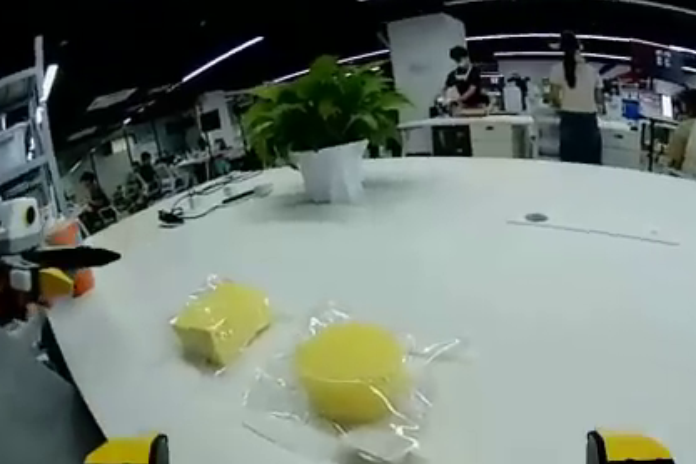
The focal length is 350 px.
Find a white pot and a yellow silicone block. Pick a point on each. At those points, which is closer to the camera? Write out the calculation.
White pot: pixel (332, 172), depth ≈ 73.3 cm
Yellow silicone block: pixel (351, 364), depth ≈ 23.5 cm
Comparison: 23.5 < 73.3
Closer: yellow silicone block
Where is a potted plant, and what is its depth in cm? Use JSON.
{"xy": [339, 119], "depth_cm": 67.2}
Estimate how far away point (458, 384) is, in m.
0.26
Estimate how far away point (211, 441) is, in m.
0.23
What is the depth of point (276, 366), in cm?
30.7
